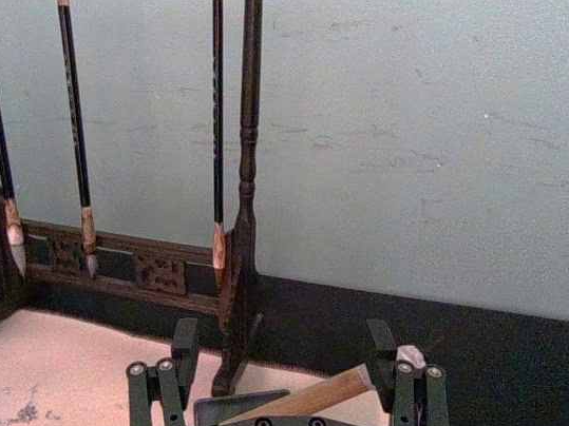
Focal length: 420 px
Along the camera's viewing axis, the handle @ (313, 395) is 22.0 cm out.
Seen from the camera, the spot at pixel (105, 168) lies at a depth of 52.2 cm.
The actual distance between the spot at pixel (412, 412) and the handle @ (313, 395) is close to 10.6 cm.
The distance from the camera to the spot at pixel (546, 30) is 36.7 cm.
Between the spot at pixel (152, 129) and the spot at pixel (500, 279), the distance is 42.6 cm.
